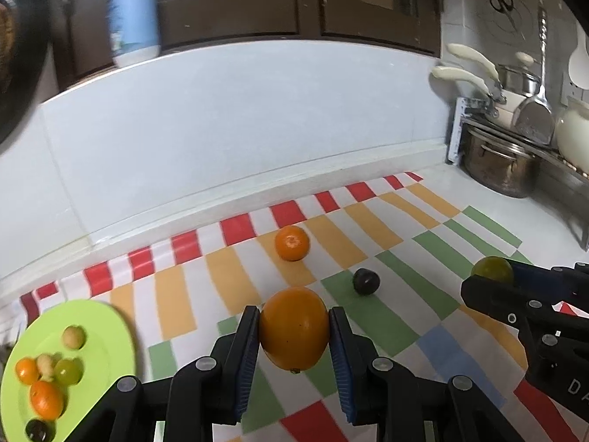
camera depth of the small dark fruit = 257 mm
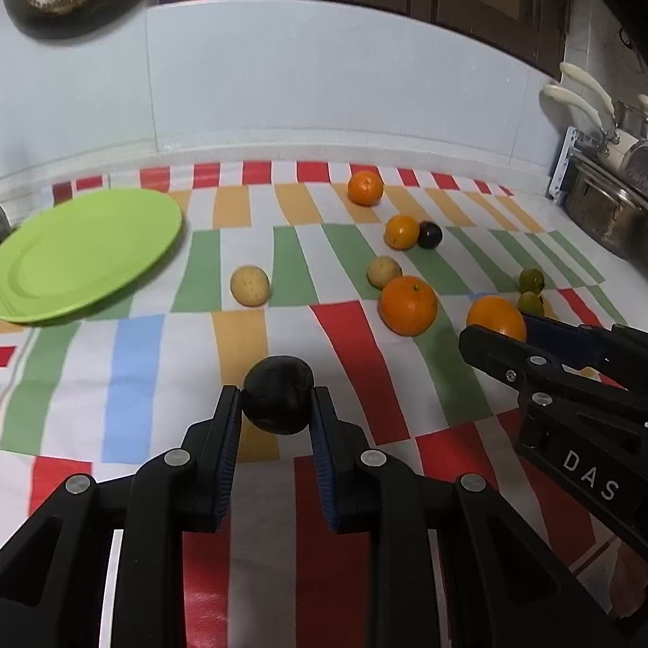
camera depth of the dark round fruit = 111 mm
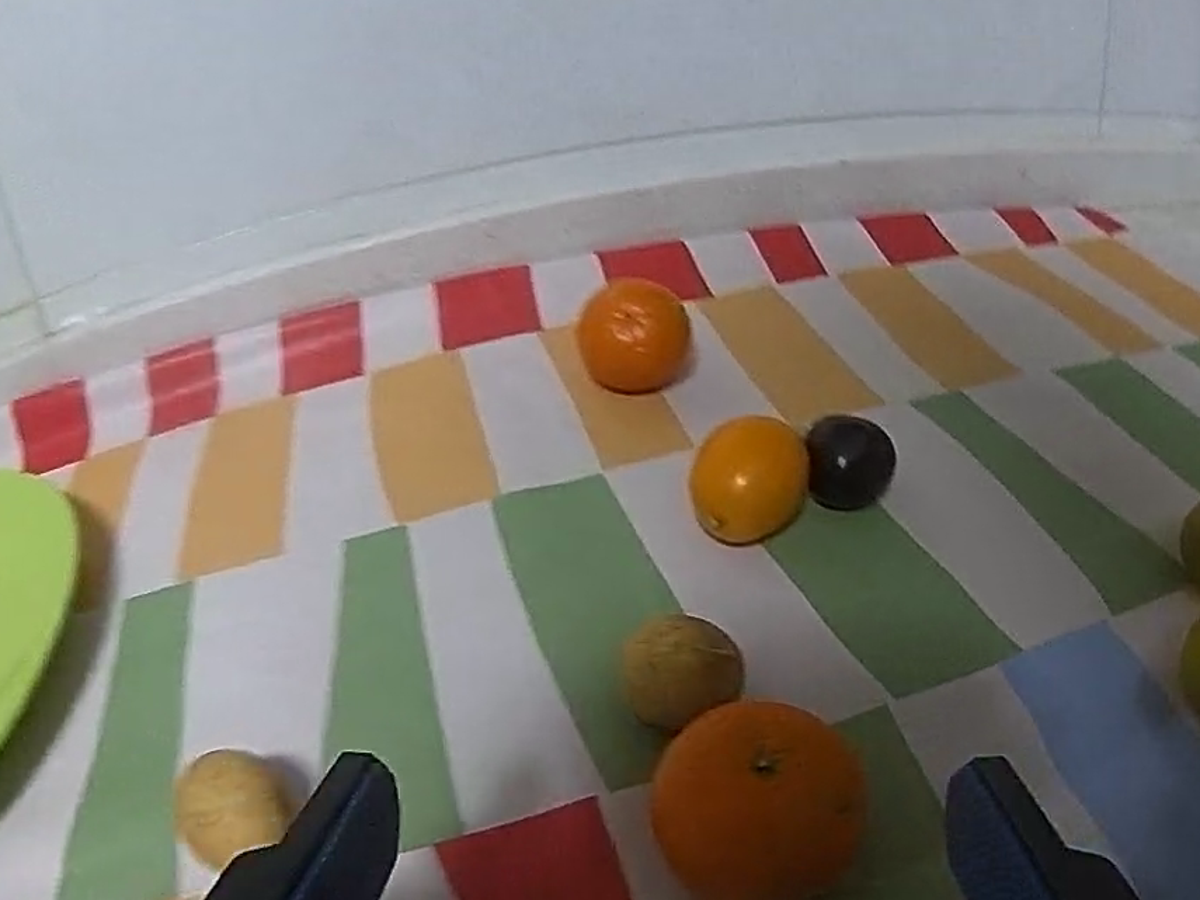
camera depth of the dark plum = 240 mm
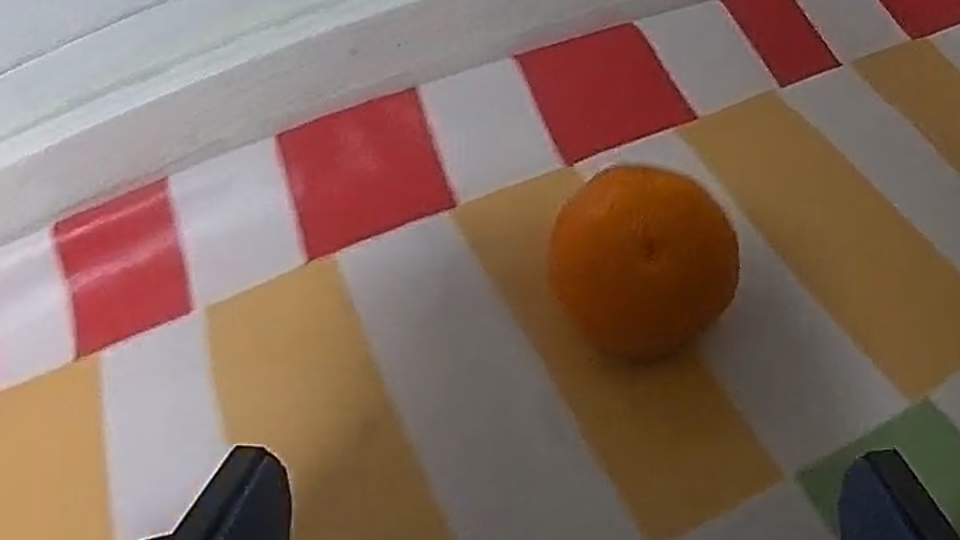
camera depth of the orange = 161 mm
